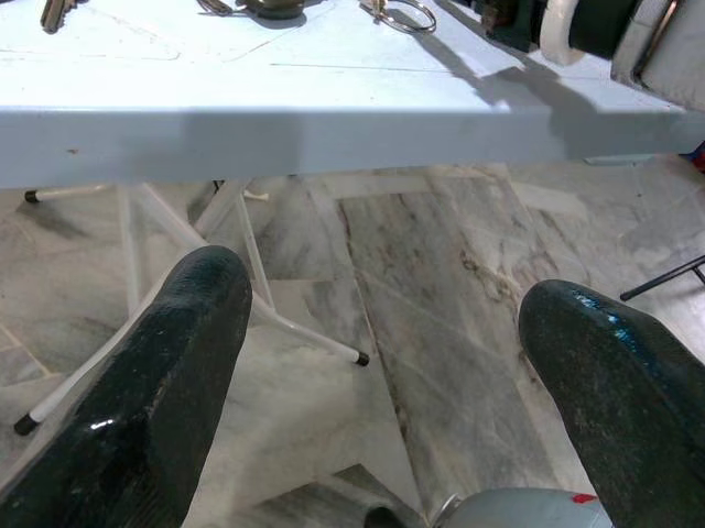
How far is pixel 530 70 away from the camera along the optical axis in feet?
0.981

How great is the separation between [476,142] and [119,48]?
0.627ft

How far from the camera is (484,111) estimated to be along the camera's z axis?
253 millimetres

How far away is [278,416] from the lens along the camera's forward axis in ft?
2.787

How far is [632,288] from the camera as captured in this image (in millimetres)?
1334

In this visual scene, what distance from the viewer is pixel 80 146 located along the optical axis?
0.184 metres

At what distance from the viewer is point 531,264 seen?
1.260 meters

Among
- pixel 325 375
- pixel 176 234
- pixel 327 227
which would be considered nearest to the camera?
pixel 176 234

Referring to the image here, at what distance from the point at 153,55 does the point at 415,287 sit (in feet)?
3.056

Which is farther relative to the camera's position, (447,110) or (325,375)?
(325,375)

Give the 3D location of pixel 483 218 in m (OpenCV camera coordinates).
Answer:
(0.363, -0.139, 1.304)

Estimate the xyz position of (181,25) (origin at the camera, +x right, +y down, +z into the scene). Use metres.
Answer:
(-0.091, -0.123, 0.228)

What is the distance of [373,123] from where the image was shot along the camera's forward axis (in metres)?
0.231

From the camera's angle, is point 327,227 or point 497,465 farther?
point 327,227

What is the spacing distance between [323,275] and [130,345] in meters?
0.973

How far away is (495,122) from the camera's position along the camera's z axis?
257 mm

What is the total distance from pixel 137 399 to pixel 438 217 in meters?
1.235
